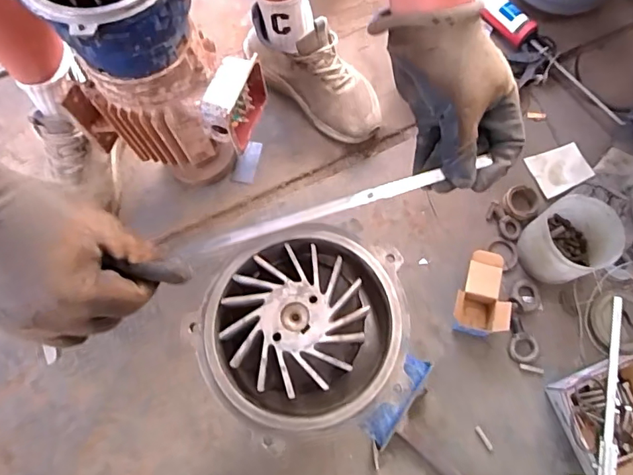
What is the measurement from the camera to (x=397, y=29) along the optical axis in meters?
0.37

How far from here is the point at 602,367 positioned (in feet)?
2.33

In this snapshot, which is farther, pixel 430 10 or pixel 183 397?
pixel 183 397

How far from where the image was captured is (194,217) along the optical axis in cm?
86.0

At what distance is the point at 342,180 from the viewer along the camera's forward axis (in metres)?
0.89

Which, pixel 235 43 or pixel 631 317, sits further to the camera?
pixel 235 43

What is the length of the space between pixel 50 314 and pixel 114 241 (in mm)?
59

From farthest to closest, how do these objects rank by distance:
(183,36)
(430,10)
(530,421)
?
(530,421) → (183,36) → (430,10)

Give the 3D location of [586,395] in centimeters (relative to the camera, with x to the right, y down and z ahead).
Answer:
(40.2, 23.4, 72.3)

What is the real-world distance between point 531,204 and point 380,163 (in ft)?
0.91

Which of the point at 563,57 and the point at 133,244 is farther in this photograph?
the point at 563,57

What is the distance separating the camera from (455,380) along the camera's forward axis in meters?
0.79

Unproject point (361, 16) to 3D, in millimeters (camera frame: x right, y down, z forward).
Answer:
(92, -447, 979)

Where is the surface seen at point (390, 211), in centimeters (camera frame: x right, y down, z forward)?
(13.0, -4.7, 86.4)

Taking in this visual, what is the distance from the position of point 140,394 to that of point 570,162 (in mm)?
817

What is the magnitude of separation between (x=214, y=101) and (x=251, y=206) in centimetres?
27.1

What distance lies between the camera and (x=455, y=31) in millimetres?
349

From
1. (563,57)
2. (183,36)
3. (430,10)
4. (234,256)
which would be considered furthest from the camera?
(563,57)

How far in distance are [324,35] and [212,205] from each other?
0.34 metres

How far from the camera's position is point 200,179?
87.9 centimetres

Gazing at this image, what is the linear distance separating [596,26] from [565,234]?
461 millimetres

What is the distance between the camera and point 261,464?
775mm

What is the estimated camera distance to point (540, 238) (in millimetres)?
731
